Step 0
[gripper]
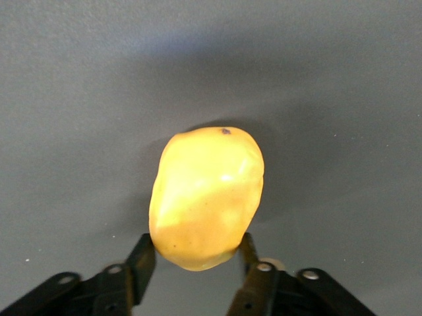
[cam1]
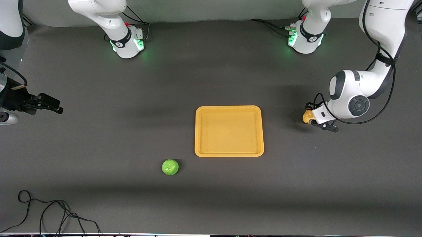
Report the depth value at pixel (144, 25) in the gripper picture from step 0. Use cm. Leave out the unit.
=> 12.6
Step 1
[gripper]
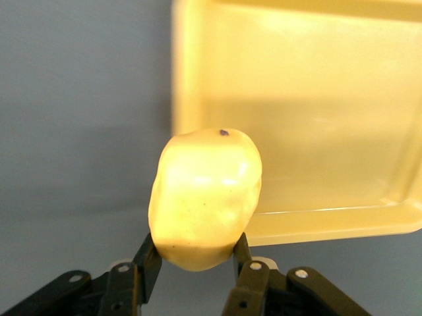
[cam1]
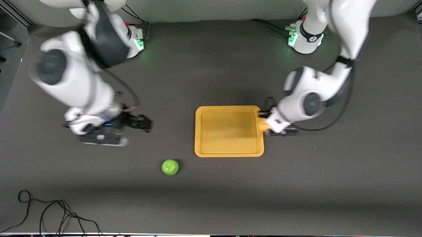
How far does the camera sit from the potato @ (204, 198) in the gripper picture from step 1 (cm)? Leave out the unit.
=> 12.0
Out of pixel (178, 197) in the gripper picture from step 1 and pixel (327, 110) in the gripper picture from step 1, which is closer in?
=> pixel (178, 197) in the gripper picture from step 1
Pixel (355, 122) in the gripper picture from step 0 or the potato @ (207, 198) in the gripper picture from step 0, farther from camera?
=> pixel (355, 122) in the gripper picture from step 0
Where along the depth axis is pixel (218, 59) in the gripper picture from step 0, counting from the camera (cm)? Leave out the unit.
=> 13.7
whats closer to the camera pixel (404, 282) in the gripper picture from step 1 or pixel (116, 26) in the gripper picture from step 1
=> pixel (116, 26) in the gripper picture from step 1
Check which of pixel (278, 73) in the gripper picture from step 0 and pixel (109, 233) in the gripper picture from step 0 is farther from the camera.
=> pixel (109, 233) in the gripper picture from step 0
